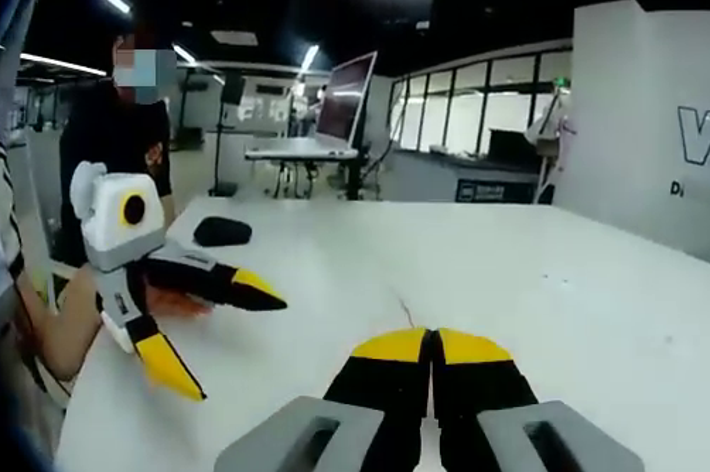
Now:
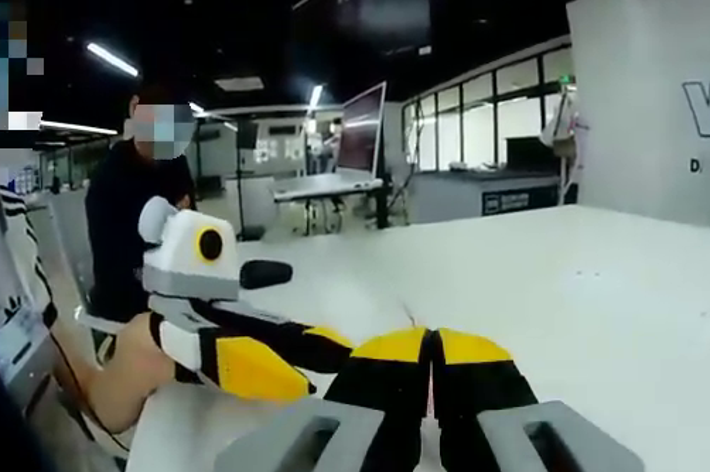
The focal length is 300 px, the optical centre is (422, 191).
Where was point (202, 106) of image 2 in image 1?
[194, 56]
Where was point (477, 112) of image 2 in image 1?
[466, 99]
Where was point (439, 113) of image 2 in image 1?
[427, 94]
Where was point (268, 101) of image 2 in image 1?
[259, 58]
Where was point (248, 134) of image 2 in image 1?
[234, 90]
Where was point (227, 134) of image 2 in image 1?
[214, 87]
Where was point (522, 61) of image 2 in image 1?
[520, 56]
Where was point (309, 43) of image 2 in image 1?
[307, 3]
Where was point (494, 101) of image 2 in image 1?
[485, 91]
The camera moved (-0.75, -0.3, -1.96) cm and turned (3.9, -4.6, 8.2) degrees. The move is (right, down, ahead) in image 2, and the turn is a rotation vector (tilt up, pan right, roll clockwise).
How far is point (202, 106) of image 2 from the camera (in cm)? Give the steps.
In image 1: (194, 56)
Lens distortion: too large to triangulate
Depth ~ 442.6 cm
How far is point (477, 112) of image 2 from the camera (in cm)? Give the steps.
In image 1: (466, 99)
Lens distortion: small
Corrected for the turn = (466, 99) rotated by (-3.9, 4.6, -8.2) degrees = (478, 113)
Disparity in x = 478 - 477 = 1 px, too small to triangulate
Depth ~ 517.4 cm
